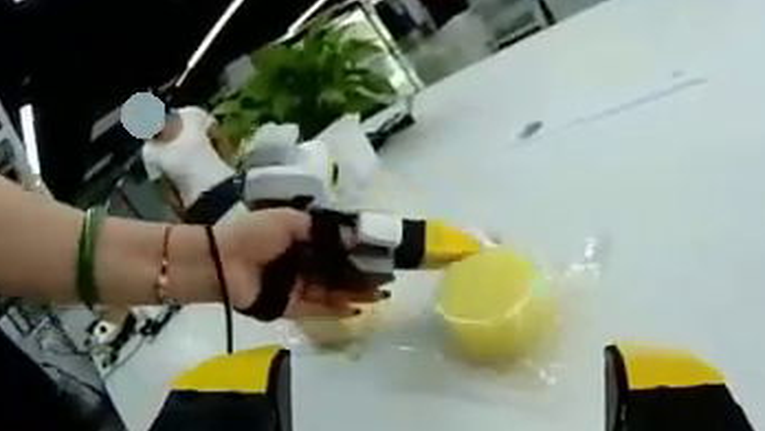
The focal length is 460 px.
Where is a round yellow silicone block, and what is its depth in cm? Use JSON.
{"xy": [495, 304], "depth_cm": 28.9}
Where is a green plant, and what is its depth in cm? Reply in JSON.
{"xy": [308, 80], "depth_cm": 84.9}
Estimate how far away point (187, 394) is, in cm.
7.7
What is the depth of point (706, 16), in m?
0.58
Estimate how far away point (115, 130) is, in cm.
483.5
